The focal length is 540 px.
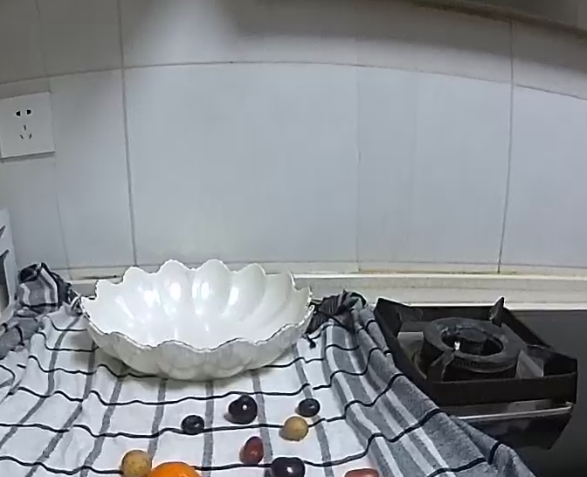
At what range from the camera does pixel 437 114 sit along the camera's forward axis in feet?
2.608

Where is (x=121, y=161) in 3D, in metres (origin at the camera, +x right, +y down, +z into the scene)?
(-0.242, -0.117, 0.745)

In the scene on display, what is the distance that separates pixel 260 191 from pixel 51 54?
36.7cm

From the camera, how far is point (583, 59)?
0.804 m

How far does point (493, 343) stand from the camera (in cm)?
61.1

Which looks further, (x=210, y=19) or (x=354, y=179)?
(x=354, y=179)

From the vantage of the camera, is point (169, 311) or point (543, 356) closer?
point (543, 356)

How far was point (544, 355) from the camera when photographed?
1.804 ft

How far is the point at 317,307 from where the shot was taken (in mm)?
749

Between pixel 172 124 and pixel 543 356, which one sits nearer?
pixel 543 356

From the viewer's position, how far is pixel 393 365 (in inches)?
21.41

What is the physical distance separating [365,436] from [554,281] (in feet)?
1.890

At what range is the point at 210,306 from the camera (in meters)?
0.747

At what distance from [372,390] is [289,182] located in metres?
0.351

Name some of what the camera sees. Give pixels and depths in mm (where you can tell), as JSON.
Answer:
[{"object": "black gas hob", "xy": [484, 352]}, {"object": "white scalloped bowl", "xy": [200, 317], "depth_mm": 727}]

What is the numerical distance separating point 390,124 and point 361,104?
0.173 feet

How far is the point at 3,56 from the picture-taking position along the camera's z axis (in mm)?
675

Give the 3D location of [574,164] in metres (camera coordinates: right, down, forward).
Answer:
(0.495, -0.147, 0.848)
